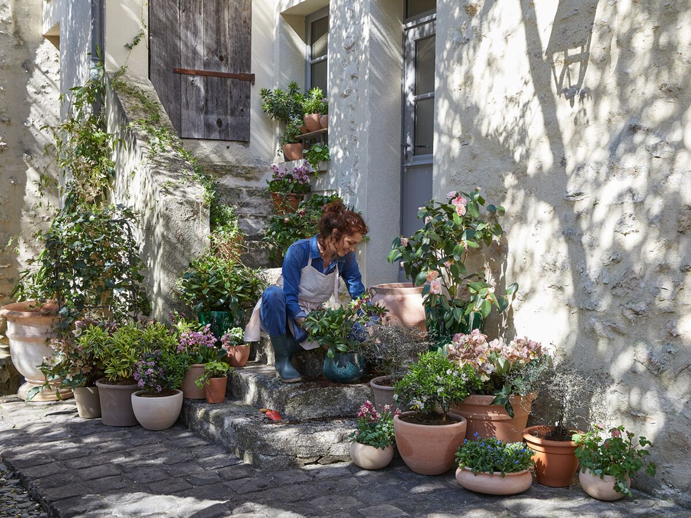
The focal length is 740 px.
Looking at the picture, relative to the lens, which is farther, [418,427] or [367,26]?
[367,26]

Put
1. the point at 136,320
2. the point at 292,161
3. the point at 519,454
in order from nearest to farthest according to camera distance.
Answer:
the point at 519,454 < the point at 136,320 < the point at 292,161

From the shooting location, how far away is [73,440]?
4887 mm

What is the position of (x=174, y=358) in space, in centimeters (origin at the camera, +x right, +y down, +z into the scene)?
(-121, 70, 521)

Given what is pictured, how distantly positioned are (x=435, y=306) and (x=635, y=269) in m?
1.34

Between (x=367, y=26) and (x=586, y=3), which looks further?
(x=367, y=26)

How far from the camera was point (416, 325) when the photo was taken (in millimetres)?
4992

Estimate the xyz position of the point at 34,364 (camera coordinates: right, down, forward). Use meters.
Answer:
(-2.58, 0.87, 6.11)

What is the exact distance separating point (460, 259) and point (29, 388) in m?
3.80

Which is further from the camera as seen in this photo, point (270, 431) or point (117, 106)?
point (117, 106)

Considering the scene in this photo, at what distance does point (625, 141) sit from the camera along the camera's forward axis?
3.84 metres

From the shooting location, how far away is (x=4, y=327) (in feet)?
25.4

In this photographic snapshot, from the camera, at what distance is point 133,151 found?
641cm

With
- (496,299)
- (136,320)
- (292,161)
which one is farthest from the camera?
(292,161)

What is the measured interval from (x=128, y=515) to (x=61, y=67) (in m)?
6.15

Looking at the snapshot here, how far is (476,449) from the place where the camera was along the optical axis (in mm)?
3834

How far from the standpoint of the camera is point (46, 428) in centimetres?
520

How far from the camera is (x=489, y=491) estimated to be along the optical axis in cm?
370

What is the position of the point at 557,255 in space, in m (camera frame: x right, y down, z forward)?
(1.23, -0.02, 4.27)

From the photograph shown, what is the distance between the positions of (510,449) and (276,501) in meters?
1.23

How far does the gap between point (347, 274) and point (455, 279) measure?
78cm

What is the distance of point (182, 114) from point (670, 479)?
5.87 m

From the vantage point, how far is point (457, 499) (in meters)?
3.69
